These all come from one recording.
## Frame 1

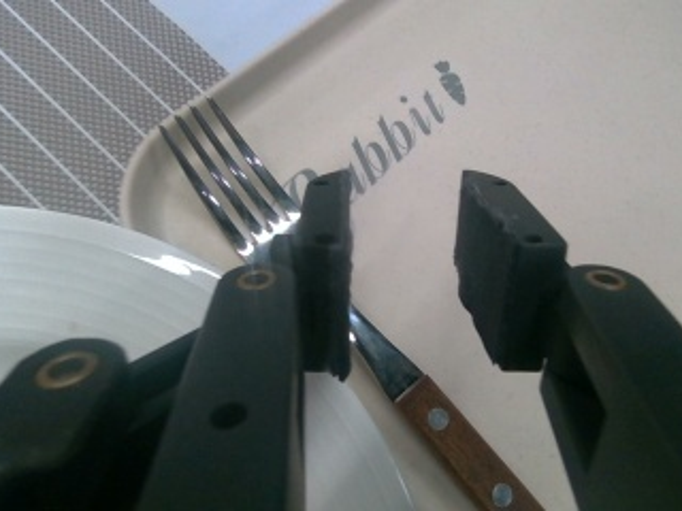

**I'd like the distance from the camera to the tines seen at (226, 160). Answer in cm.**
The photo places the tines seen at (226, 160) at a depth of 15.7 centimeters.

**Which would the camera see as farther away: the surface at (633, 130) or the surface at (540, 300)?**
Checking the surface at (633, 130) against the surface at (540, 300), the farther from the camera turns out to be the surface at (633, 130).

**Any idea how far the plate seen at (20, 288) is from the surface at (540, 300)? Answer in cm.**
The direct distance between the plate seen at (20, 288) and the surface at (540, 300) works out to 11.5 centimeters.

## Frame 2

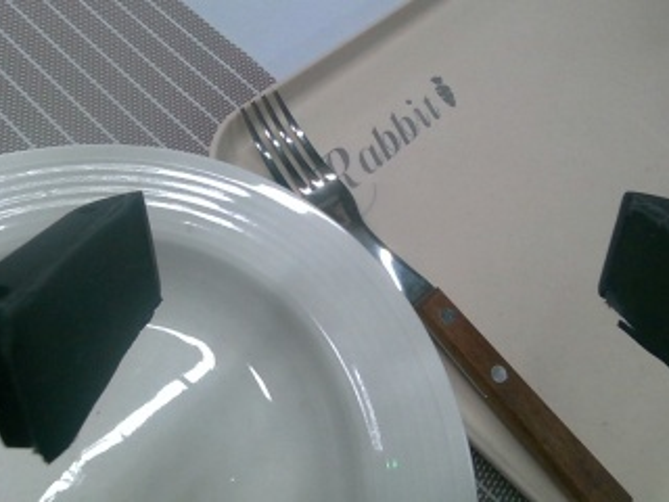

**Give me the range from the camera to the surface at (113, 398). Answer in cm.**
The distance between the camera and the surface at (113, 398) comes out to 14.8 centimeters.

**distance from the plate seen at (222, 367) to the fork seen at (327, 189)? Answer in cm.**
The estimated distance from the fork seen at (327, 189) to the plate seen at (222, 367) is 8.4 centimeters.

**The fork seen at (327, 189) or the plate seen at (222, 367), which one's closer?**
Checking the plate seen at (222, 367) against the fork seen at (327, 189), the one with less depth is the plate.

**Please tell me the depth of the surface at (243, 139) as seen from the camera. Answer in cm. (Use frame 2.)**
The distance from the camera to the surface at (243, 139) is 19.7 centimeters.

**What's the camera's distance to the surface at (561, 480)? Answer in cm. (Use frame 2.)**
Measured from the camera, the surface at (561, 480) is 15.2 centimeters away.

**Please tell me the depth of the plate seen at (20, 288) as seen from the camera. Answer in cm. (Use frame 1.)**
The plate seen at (20, 288) appears at a camera distance of 11.3 centimeters.

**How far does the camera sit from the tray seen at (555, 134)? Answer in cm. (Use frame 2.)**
The estimated depth of the tray seen at (555, 134) from the camera is 22.4 centimeters.

